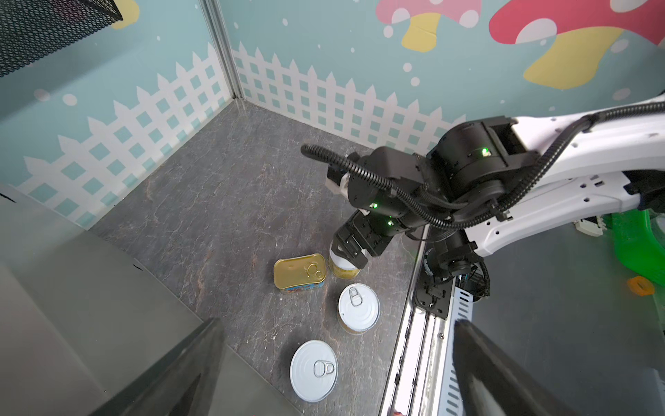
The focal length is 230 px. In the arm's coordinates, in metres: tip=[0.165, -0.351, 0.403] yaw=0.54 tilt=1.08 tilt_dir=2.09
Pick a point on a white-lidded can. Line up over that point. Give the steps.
White-lidded can: at (315, 360)
Going straight down, the gripper lands at: (325, 366)
Error right in the picture ≈ -0.016 m
Error up in the picture ≈ 0.007 m
Picture right, in the arm's axes = (cos(yaw), sin(yaw)) = (cos(0.54), sin(0.54)) = (0.858, 0.514)
Picture up, in the arm's axes = (-sin(yaw), cos(yaw)) = (-0.514, 0.858)
Move = error right × picture right + error up × picture up = -0.016 × (0.858, 0.514) + 0.007 × (-0.514, 0.858) = (-0.017, -0.002) m
Target = tip + move = (0.165, -0.351) + (-0.017, -0.002) = (0.148, -0.353) m
Distance to move = √((-0.017)² + (-0.002)²) = 0.017 m
Lined up to begin with (within 0.02 m)? 0.017 < 0.02, so yes
